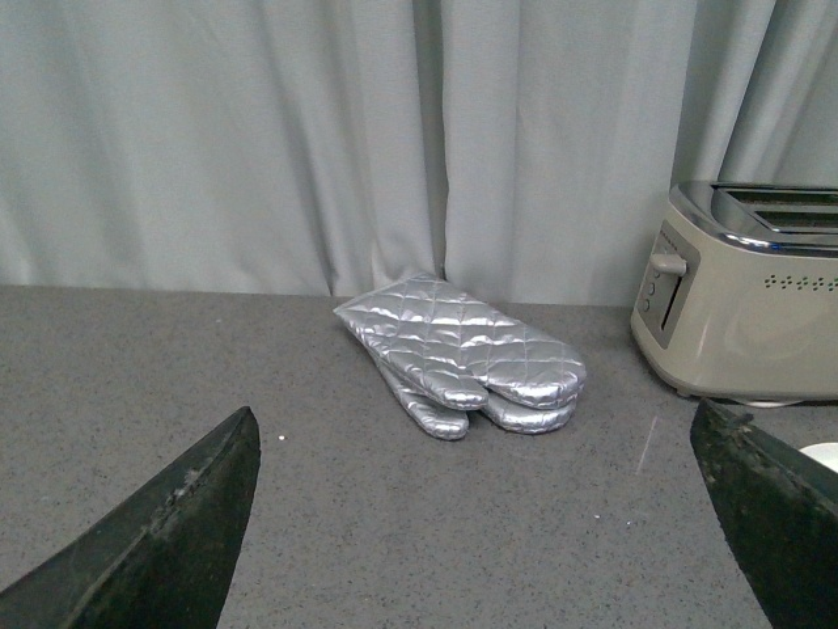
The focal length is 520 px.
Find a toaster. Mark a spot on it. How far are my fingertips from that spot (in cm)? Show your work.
Where the fingertips would meet: at (471, 417), depth ≈ 10.2 cm
Toaster: at (735, 315), depth ≈ 46.9 cm
Forward = object depth − fingertip depth = 46.9 − 10.2 = 36.7 cm
Right of the fingertips ≈ 27.6 cm
Down from the fingertips ≈ -2.5 cm
Straight-line distance = √(forward² + right² + down²) = √(36.7² + 27.6² + (-2.5)²) = 46.0 cm
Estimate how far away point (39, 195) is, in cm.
62.4
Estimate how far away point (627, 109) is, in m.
0.552
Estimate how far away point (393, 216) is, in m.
0.625
